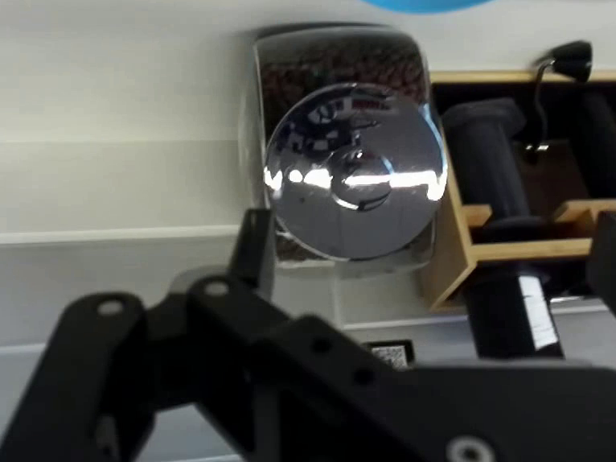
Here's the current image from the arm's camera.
Input: How much is the width of the lid near (356, 162) in m? Reply in plain English.
Output: That'd be about 0.127 meters.
